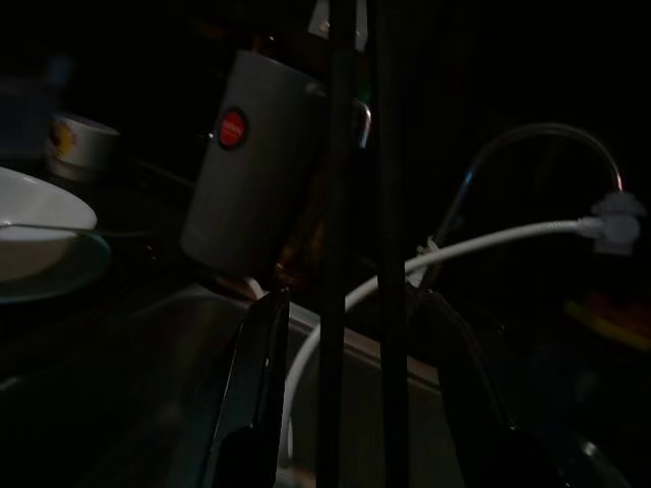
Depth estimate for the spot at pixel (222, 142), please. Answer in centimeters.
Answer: 45.4
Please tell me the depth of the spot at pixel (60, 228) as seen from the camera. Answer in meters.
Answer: 0.325
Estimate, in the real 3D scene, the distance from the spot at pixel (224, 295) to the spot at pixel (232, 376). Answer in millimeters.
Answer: 438
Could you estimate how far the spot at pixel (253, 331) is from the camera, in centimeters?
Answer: 8.5
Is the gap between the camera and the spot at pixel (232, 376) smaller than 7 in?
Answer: yes
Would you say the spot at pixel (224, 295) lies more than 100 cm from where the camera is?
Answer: no
